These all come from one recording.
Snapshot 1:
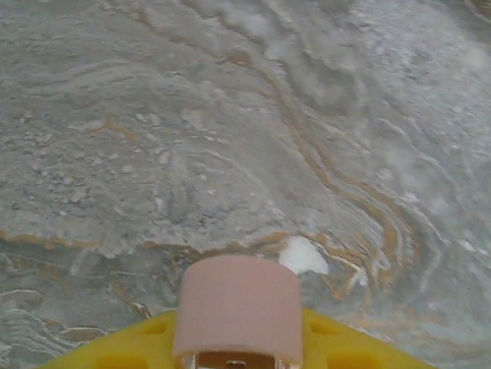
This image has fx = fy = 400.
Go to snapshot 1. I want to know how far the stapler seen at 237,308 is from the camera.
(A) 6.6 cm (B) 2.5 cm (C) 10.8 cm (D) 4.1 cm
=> A
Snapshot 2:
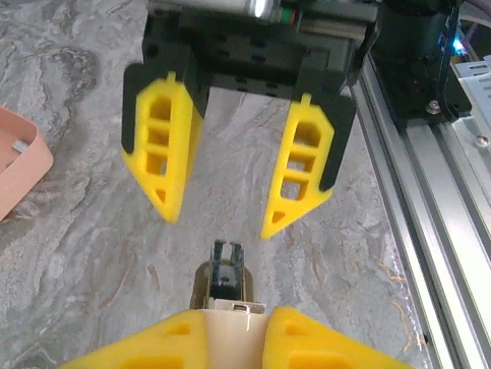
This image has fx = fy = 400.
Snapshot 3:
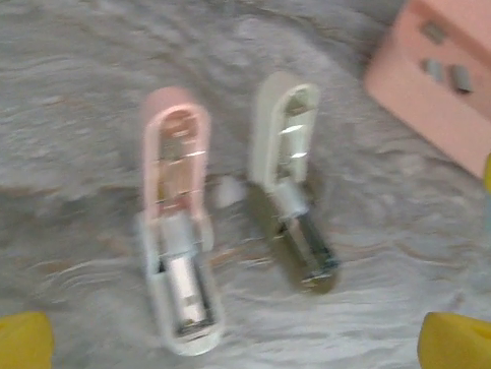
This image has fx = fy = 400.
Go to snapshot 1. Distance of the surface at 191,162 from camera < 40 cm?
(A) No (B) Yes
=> B
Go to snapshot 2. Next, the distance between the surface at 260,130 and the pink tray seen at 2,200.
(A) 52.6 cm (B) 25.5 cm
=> B
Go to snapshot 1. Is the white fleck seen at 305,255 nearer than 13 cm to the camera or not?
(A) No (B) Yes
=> A
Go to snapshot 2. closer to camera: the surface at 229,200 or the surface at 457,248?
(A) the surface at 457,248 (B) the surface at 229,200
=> A
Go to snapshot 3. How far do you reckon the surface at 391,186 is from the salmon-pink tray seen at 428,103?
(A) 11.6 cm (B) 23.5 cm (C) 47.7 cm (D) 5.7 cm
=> D
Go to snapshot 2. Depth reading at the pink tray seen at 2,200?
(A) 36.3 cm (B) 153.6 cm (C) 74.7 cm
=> A
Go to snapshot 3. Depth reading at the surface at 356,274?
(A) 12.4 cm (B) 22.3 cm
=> B
